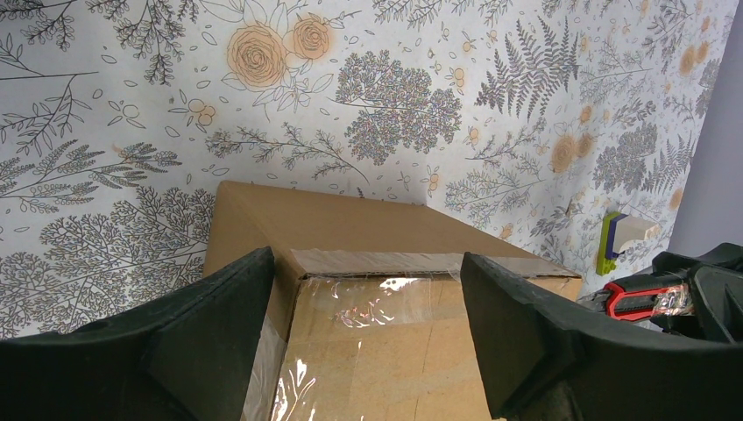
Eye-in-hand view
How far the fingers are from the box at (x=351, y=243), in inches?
Approx. 1.4 in
